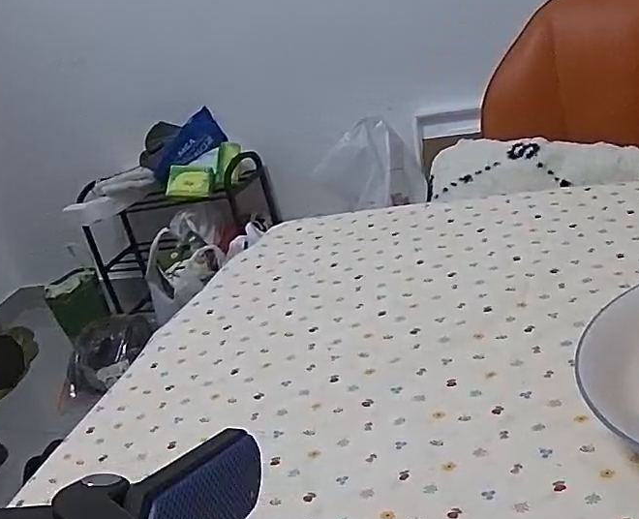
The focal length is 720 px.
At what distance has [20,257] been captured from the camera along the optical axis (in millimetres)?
2859

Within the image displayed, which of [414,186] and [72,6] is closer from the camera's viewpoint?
[414,186]

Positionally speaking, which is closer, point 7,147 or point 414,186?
point 414,186

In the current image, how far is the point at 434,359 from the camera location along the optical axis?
49.2 cm

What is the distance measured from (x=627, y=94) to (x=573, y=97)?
83 mm

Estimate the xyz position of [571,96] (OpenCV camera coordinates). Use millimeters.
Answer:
(366, -244, 1004)

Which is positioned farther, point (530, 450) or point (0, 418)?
point (0, 418)

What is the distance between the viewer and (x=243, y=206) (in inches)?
85.78

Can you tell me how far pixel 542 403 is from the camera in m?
0.414

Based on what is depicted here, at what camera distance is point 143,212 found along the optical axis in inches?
94.71

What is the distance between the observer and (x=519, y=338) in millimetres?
483

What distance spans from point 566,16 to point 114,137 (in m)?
1.774

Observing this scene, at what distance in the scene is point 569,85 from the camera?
1002 millimetres

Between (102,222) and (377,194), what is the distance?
1051mm

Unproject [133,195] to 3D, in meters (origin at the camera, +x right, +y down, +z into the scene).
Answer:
(-0.596, -0.199, 2.238)

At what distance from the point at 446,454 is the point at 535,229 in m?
0.304

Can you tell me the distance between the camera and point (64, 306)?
2346 millimetres

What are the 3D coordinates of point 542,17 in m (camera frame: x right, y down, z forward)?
(0.329, -0.373, 1.026)

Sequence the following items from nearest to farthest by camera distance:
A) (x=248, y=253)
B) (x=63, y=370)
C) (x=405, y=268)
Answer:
1. (x=405, y=268)
2. (x=248, y=253)
3. (x=63, y=370)

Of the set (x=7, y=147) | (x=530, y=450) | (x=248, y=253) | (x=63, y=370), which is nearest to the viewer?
(x=530, y=450)

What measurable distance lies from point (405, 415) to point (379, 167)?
1.453 meters

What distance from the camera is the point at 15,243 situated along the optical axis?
9.299 feet

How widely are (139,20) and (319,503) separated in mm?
2069
